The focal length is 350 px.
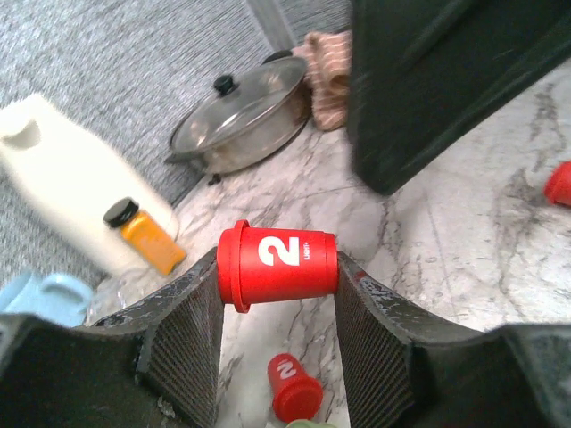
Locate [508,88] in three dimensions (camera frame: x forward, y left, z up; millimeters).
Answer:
(91, -59, 33)

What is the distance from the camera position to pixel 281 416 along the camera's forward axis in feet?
0.77

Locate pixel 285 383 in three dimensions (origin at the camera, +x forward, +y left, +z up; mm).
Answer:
(239, 0, -116)

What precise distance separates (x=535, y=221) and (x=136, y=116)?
60.9 cm

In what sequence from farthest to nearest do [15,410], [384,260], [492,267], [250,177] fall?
1. [250,177]
2. [384,260]
3. [492,267]
4. [15,410]

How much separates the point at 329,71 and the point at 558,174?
31.5 cm

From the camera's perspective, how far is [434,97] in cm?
10.0

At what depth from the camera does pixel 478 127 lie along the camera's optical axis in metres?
0.38

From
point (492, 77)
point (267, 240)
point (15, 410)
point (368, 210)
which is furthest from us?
point (368, 210)

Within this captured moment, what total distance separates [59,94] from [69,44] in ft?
0.26

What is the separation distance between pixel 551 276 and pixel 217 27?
71.8cm

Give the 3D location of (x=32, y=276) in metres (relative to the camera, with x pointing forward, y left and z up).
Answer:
(0.432, 0.316, -0.077)

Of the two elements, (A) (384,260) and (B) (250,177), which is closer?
(A) (384,260)

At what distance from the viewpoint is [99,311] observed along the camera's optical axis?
418 mm

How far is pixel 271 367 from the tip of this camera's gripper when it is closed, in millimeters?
149

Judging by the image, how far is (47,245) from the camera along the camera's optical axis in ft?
1.77

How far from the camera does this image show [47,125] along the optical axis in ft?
1.34

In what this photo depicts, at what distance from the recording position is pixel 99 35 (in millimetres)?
562

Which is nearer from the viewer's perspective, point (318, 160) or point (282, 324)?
point (282, 324)

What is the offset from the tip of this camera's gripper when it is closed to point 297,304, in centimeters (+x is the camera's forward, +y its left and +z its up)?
(17.7, -1.8, -6.5)

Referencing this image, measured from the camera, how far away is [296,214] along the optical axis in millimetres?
426

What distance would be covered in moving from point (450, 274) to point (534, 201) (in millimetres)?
96

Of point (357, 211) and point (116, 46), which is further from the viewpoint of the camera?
point (116, 46)

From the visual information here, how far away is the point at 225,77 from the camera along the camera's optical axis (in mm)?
575

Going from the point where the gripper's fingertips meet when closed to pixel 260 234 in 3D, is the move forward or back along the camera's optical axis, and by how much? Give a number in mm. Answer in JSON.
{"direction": "back", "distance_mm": 19}

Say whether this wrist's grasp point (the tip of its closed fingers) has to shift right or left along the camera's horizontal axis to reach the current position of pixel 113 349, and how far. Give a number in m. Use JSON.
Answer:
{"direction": "left", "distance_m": 0.019}
